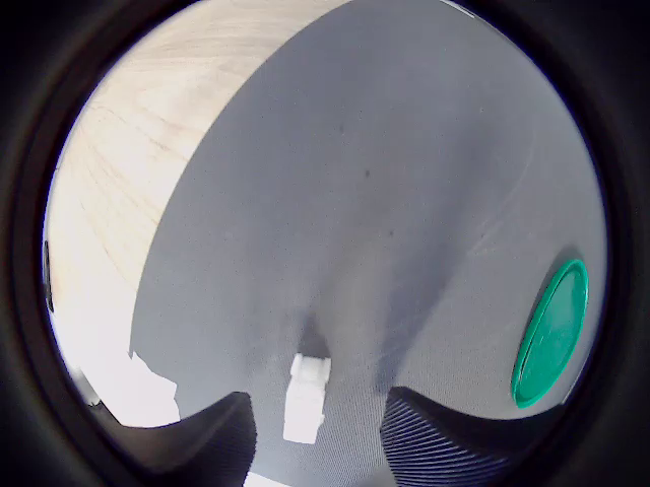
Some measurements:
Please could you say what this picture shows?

It shows a gripper's-eye view of a grey surface with a small white object between two dark fingers and another item resting near the right edge.

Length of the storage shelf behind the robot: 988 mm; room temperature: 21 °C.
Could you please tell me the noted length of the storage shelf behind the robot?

The storage shelf behind the robot is noted as 988 mm long.

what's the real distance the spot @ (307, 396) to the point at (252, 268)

49 millimetres

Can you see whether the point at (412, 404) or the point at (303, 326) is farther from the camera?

the point at (303, 326)

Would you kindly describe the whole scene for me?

A wrist or gripper camera looks down through a round, dark-edged view at a grey surface, with pale wood-look material at the upper left. A small white object lies near two dark, ridged gripper fingers at the bottom, and a shallow rimmed item sits off to the right. Soft shadows fall across the grey surface.

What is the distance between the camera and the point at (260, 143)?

86 millimetres

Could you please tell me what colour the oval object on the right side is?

The oval object on the right is green.

